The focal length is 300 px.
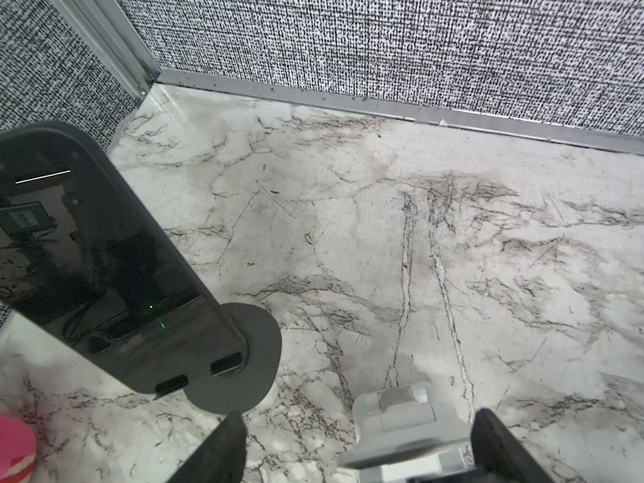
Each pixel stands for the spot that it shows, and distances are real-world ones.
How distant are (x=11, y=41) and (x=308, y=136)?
0.991 ft

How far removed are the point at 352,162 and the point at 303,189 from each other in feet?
0.189

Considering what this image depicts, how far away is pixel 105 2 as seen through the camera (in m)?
0.387

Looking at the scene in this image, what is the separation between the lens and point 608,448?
0.616ft

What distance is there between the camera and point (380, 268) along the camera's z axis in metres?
0.268

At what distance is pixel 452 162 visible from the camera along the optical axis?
297 mm

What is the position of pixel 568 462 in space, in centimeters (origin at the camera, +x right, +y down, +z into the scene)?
(17.4, 14.6, 18.9)

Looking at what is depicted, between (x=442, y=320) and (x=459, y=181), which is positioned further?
(x=459, y=181)

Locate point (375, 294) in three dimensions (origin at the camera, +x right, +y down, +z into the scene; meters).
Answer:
(0.048, 0.043, 0.259)

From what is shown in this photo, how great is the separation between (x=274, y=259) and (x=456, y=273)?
0.543ft

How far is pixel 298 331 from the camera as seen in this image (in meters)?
0.258

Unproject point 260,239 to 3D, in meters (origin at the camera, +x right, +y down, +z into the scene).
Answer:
(-0.056, -0.001, 0.299)

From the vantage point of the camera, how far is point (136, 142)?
14.74 inches

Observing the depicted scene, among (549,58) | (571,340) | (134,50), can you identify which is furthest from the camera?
(134,50)

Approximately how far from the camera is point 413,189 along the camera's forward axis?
29.3 centimetres

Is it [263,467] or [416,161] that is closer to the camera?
[263,467]

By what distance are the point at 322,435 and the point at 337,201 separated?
0.624 ft

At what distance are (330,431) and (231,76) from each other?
0.408 m

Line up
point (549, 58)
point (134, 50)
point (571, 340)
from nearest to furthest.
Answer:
point (571, 340) → point (549, 58) → point (134, 50)

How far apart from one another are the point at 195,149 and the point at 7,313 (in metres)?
0.268

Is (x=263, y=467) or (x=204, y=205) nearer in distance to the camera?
(x=263, y=467)

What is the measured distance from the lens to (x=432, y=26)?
0.959 feet

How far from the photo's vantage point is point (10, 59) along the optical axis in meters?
0.348
